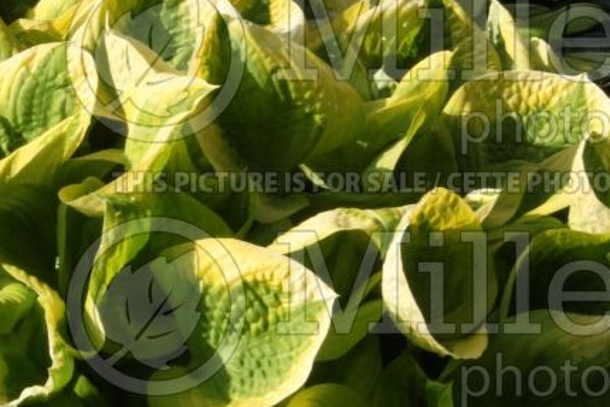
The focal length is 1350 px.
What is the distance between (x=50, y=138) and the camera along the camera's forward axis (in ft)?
4.38

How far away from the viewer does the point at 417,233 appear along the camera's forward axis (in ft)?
4.43

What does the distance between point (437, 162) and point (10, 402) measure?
1.94 ft

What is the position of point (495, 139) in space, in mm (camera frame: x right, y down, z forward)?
(225, -75, 1638)

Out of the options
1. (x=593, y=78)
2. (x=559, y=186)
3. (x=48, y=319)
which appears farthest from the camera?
(x=593, y=78)

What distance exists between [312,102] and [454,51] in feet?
1.17

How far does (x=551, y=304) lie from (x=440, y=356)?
14 centimetres

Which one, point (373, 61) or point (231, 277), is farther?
point (373, 61)

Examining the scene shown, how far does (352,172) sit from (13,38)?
433 mm

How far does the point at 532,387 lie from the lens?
1442 mm

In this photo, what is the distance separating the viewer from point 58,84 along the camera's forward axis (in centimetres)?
144

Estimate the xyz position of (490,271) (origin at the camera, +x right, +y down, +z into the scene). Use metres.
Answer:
(0.19, 0.07, 1.43)

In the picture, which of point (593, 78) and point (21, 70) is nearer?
point (21, 70)

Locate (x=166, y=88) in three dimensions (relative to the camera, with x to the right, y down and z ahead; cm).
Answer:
(-14, -12, 136)

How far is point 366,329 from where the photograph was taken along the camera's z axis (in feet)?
4.47

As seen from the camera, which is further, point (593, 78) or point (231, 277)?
point (593, 78)

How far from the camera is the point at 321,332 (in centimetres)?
125

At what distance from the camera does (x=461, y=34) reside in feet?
5.82

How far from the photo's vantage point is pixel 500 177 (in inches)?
61.9

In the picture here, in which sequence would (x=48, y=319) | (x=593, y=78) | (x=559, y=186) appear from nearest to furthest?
(x=48, y=319), (x=559, y=186), (x=593, y=78)

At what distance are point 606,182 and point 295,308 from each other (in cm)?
42

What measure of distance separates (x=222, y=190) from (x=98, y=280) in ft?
0.68

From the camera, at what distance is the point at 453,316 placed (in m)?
1.41
